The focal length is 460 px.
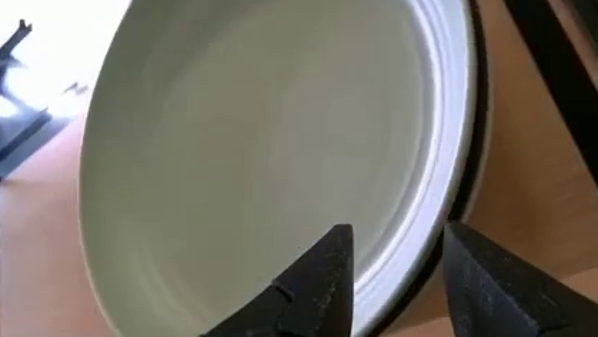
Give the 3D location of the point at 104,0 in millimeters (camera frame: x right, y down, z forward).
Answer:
(-983, -860, 2481)

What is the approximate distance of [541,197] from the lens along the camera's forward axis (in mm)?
150

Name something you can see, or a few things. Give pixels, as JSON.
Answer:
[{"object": "green plate", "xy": [274, 120]}]

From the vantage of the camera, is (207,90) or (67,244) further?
(67,244)

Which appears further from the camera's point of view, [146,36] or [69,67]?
[69,67]

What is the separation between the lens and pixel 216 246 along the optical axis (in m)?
0.21

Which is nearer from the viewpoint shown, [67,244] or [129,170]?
[129,170]

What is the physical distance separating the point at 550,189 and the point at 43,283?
32.5 centimetres

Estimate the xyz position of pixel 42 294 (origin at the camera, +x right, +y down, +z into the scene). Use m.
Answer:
(-0.171, 0.085, 0.333)

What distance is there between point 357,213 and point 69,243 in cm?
23.0

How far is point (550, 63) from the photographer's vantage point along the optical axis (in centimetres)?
13.0

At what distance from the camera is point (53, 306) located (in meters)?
0.32

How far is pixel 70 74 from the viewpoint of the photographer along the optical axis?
2.58 metres

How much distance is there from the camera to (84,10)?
8.505ft

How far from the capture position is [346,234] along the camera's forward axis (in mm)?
96

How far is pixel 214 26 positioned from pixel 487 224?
0.15 m

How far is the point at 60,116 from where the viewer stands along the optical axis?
2.55m

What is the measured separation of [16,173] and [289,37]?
0.28 meters
